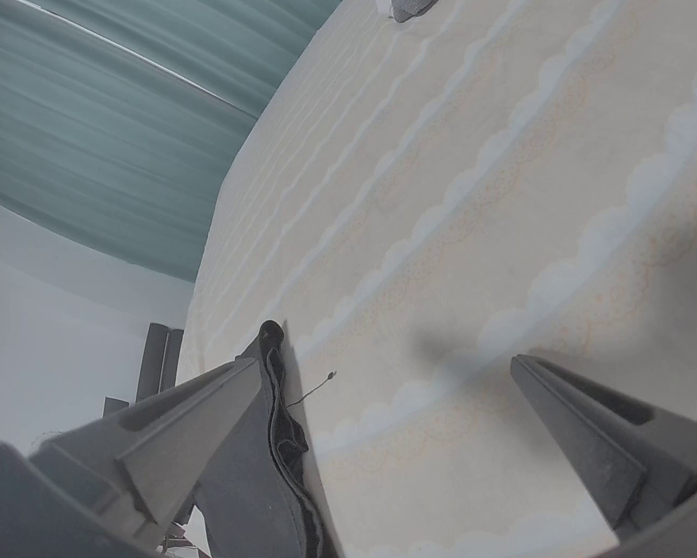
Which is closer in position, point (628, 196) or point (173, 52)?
point (628, 196)

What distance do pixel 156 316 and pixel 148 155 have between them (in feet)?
4.117

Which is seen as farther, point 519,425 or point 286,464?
point 286,464

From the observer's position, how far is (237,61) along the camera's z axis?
1107 millimetres

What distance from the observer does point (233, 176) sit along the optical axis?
1.043 meters

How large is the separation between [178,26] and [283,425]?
1.682m

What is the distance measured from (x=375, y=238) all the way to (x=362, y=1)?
2.235 ft

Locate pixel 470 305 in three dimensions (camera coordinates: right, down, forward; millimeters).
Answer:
(54, 13, 118)

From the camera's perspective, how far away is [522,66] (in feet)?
0.363

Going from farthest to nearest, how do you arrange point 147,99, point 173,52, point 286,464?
point 147,99 > point 173,52 > point 286,464

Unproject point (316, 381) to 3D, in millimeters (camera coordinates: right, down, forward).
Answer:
(-23, 73, 198)

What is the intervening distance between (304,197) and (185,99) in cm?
150.0

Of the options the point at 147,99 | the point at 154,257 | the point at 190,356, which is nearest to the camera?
the point at 190,356

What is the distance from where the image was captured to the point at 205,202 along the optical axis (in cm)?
175.0

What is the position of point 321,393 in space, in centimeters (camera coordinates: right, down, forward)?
(-1.9, 7.9, 19.0)

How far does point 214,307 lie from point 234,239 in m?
0.147

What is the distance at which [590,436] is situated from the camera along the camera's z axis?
48 mm

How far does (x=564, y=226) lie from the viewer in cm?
8.9

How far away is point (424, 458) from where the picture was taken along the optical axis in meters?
0.116

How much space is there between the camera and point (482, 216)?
0.398ft

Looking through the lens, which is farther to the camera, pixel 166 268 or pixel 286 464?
pixel 166 268

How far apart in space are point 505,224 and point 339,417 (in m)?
0.146

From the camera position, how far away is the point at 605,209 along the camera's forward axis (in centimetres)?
7.6
